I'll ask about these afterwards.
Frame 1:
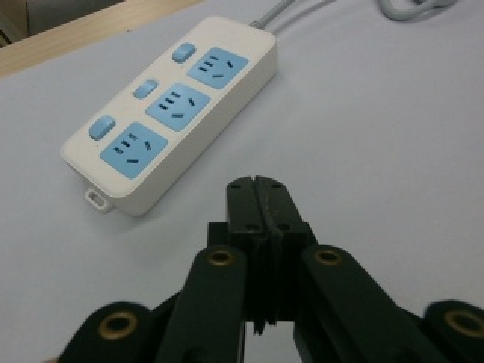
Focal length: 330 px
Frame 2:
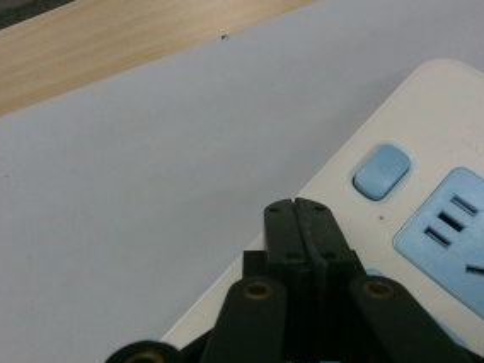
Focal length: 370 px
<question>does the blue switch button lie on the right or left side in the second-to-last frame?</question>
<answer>Left.</answer>
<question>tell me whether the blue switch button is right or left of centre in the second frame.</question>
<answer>Right.</answer>
